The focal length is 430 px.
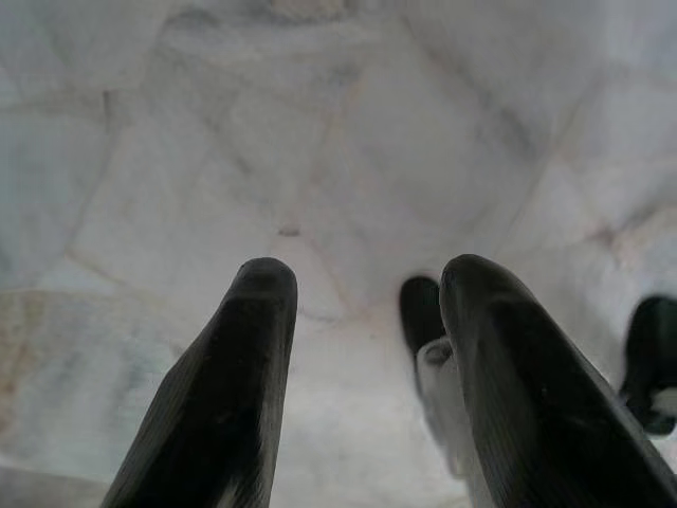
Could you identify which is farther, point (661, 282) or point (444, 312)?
point (661, 282)

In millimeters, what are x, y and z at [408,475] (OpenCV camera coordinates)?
(106, 342, 653)

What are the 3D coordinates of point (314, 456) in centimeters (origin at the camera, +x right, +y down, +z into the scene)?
(-4.0, 32.1, 67.0)

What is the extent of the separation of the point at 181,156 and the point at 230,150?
0.083 m

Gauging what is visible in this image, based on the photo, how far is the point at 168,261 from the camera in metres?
0.691

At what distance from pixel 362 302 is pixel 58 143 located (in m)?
0.606

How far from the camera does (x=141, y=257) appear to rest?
27.51 inches

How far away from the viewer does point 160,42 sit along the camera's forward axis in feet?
2.278

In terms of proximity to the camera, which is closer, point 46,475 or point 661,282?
point 661,282

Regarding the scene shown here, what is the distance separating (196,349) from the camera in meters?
0.065

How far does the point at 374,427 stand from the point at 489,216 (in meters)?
0.363

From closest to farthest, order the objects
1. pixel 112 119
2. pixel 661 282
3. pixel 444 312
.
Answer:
pixel 444 312 < pixel 661 282 < pixel 112 119

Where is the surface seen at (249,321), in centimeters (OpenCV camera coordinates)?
(-1.5, 1.1, 6.9)

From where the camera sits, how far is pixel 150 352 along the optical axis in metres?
0.697

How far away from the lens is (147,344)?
69.7cm

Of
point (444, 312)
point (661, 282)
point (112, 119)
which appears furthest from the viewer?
point (112, 119)

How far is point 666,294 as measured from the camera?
1.974ft

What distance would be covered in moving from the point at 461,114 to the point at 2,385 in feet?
2.925

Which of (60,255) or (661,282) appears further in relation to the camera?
(60,255)

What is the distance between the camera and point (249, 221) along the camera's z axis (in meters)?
0.671

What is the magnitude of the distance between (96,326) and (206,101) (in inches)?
16.33

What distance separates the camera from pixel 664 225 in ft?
1.968

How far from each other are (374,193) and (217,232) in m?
0.256
